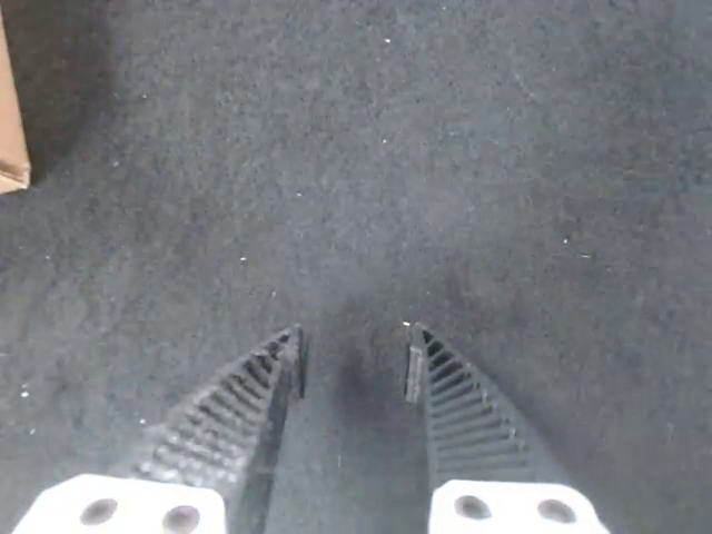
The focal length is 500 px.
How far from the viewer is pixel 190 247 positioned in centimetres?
15.3

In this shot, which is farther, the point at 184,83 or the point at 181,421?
the point at 184,83

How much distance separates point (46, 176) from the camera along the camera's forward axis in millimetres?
155

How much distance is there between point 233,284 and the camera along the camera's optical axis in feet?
0.499

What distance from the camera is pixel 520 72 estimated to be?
158mm

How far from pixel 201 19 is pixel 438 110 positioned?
0.080m

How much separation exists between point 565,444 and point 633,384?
2.6 cm

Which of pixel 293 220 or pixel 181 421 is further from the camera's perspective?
pixel 293 220

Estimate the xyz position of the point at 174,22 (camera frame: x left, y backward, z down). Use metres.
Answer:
(0.056, -0.161, -0.075)

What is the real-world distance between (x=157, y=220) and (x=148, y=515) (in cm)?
10.1

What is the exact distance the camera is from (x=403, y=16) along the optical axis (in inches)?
6.32

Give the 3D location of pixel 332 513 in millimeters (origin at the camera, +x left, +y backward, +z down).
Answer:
(5, -145, 73)

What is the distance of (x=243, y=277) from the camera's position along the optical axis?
152 millimetres

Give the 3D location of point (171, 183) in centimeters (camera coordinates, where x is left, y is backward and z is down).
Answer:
(5.5, -15.5, -2.4)

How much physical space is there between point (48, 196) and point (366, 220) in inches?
3.84

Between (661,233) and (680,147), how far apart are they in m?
0.027

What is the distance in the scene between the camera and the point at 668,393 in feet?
0.479

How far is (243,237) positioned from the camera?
15.3cm

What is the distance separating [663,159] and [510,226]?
0.051m

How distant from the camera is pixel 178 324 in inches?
5.95

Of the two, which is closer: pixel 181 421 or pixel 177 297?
pixel 181 421
